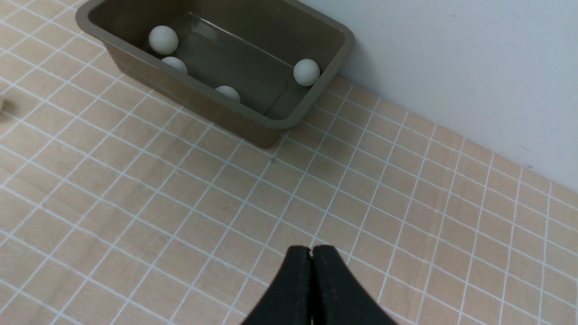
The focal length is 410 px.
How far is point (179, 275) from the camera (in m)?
0.438
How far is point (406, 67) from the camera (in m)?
0.597
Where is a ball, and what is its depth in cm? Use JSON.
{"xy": [305, 71], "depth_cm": 59.3}
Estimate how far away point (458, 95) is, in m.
0.592
